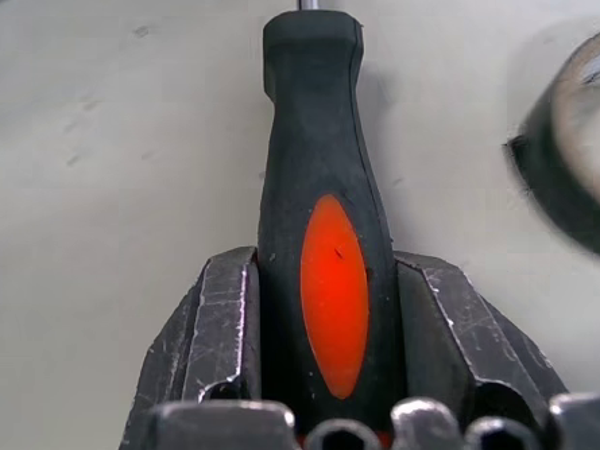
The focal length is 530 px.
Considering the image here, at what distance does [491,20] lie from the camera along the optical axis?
133 mm

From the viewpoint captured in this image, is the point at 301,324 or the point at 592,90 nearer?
the point at 301,324

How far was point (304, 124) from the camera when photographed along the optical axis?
0.312ft

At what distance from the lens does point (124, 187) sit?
117 mm

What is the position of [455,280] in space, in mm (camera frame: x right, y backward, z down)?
(23, -79, 8)

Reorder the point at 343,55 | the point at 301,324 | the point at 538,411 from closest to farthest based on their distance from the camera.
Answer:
the point at 538,411
the point at 301,324
the point at 343,55

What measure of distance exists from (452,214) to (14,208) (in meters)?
0.095

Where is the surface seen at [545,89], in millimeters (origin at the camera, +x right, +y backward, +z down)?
(54, -120, -30)

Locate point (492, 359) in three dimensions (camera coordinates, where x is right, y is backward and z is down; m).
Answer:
(0.023, -0.063, 0.016)

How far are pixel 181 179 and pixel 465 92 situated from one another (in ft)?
0.222

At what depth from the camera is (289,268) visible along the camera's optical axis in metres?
0.084

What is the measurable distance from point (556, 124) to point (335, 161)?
0.155ft

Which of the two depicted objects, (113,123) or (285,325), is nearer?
(285,325)

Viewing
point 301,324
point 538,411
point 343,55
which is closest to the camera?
point 538,411

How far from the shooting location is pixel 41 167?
11.9 cm

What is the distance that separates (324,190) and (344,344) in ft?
0.084

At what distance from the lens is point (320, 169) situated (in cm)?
9.1

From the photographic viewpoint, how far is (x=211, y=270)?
83 millimetres

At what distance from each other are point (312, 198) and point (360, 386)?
0.031 meters

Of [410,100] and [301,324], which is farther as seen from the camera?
[410,100]

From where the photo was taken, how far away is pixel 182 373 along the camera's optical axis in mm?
61

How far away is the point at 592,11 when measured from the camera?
0.445 ft
